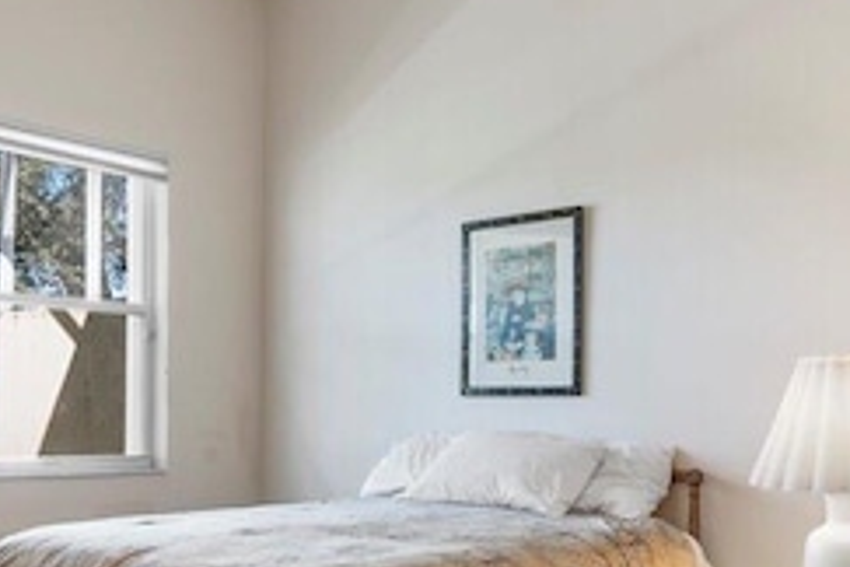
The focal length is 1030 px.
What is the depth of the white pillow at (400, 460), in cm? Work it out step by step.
Opposite edges: (358, 494), (452, 436)
Real span ≈ 43.4 cm
Span in the image = √((452 - 358)² + (494 - 436)²) = 110 px
Depth = focal length × real span / span in the image = 1030 × 43.4 / 110 = 406.4 cm
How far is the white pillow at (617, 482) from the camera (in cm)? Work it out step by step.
Opposite edges: (579, 495), (668, 495)
Real span ≈ 29.1 cm
Span in the image = 668 - 579 = 89 px
Depth = focal length × real span / span in the image = 1030 × 29.1 / 89 = 336.8 cm
